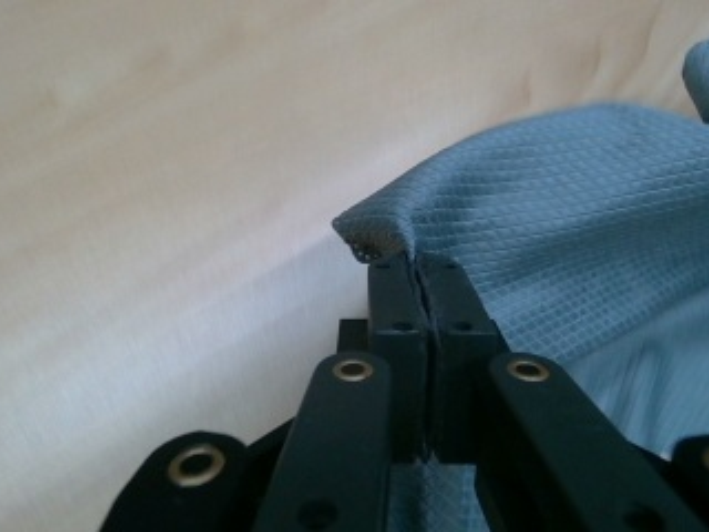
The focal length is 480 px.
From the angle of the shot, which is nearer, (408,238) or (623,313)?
(408,238)

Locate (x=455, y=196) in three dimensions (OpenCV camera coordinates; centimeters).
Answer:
(2.8, -1.9, 13.3)

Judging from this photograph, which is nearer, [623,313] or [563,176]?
[563,176]

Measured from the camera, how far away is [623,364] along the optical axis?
0.537 ft

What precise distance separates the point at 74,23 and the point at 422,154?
16.9 cm

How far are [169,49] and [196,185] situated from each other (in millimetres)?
76

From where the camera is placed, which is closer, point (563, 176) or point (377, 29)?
point (563, 176)

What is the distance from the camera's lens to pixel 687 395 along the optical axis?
6.37 inches

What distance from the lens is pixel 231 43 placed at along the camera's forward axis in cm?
22.0

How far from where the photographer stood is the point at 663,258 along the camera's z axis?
16.5 cm

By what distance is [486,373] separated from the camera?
7.4 centimetres

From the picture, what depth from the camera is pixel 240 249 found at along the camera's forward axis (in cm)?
17.3

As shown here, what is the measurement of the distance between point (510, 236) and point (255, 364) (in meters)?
0.09

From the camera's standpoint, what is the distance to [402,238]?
0.410 feet

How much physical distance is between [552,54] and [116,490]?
0.840ft

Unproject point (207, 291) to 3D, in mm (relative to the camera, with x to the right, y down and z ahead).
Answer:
(-50, 9, 165)

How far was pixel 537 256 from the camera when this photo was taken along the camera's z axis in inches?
5.56

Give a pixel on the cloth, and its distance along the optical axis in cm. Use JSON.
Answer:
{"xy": [605, 200], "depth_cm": 13.4}
